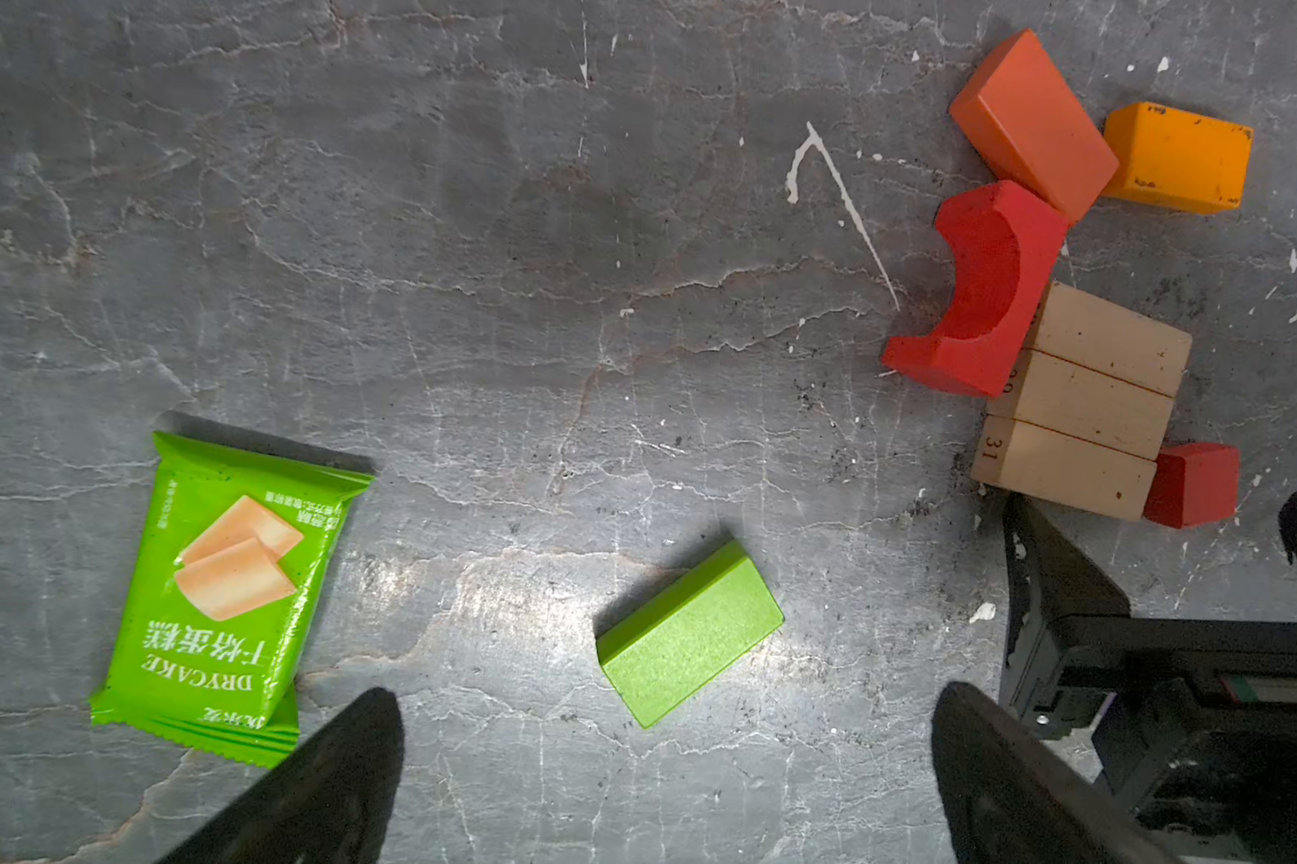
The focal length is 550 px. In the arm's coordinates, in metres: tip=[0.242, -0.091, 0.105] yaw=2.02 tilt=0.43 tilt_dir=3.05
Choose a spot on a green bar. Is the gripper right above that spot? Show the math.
Green bar: at (687, 633)
Where the gripper would land: (599, 539)
Error right in the picture ≈ 0.029 m
Error up in the picture ≈ -0.028 m
Picture right, in the arm's axes = (cos(yaw), sin(yaw)) = (cos(2.02), sin(2.02)) = (-0.434, 0.901)
Picture up, in the arm's axes = (-sin(yaw), cos(yaw)) = (-0.901, -0.434)
Move = error right × picture right + error up × picture up = 0.029 × (-0.434, 0.901) + (-0.028) × (-0.901, -0.434) = (0.013, 0.038) m
New position = tip + move = (0.242, -0.091) + (0.013, 0.038) = (0.255, -0.053) m
Distance to move = √(0.013² + 0.038²) = 0.040 m
Lined up (within 0.02 m)? 0.040 ≥ 0.02, so no
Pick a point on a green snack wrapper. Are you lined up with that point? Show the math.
Green snack wrapper: at (227, 592)
Where the gripper would land: (599, 539)
Error right in the picture ≈ -0.104 m
Error up in the picture ≈ -0.001 m
Picture right, in the arm's axes = (cos(yaw), sin(yaw)) = (cos(2.02), sin(2.02)) = (-0.434, 0.901)
Picture up, in the arm's axes = (-sin(yaw), cos(yaw)) = (-0.901, -0.434)
Move = error right × picture right + error up × picture up = -0.104 × (-0.434, 0.901) + (-0.001) × (-0.901, -0.434) = (0.046, -0.093) m
New position = tip + move = (0.242, -0.091) + (0.046, -0.093) = (0.288, -0.184) m
Distance to move = √(0.046² + (-0.093)²) = 0.104 m
Lined up (within 0.02 m)? 0.104 ≥ 0.02, so no
